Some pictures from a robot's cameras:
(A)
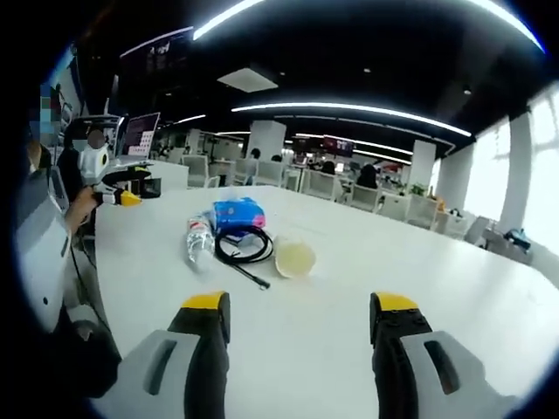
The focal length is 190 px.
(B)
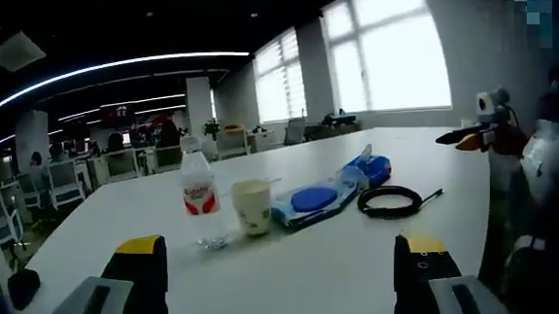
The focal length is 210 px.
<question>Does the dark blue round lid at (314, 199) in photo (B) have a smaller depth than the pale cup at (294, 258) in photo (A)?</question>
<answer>Nope</answer>
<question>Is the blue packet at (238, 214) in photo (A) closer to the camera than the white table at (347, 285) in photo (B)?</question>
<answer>Nope</answer>
